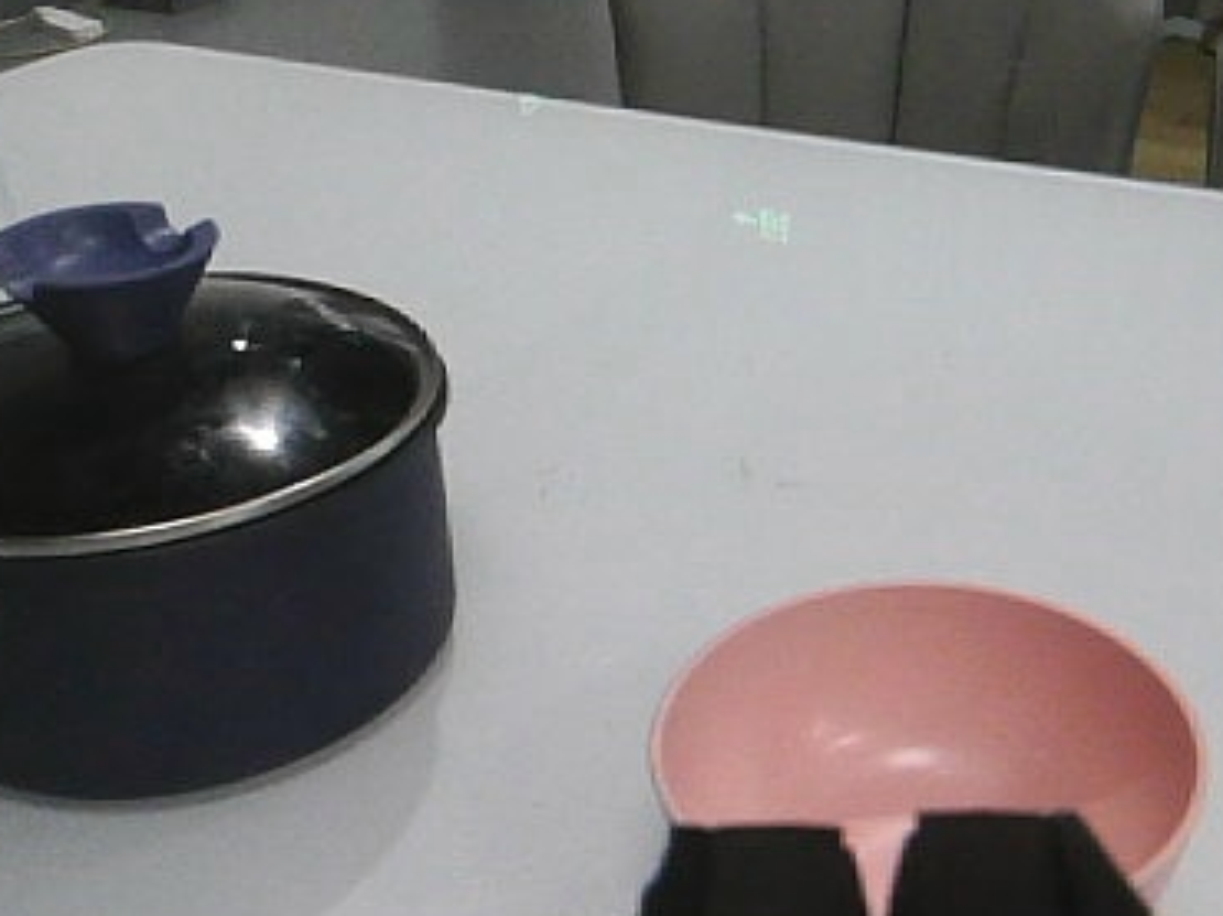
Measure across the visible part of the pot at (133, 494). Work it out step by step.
True span ≈ 16.8 cm
Opposite edges: (122, 203), (122, 795)
Apparent span = 795 − 203 = 592 px
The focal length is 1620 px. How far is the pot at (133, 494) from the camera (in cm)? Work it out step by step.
Depth = focal length × true span / apparent span = 1620 × 16.8 / 592 = 46.0 cm
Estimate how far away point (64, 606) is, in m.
0.41
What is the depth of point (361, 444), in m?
0.46
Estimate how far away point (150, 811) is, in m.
0.45
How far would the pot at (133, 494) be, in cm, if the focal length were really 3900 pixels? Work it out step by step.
Depth = focal length × true span / apparent span = 3900 × 16.8 / 592 = 110.7 cm
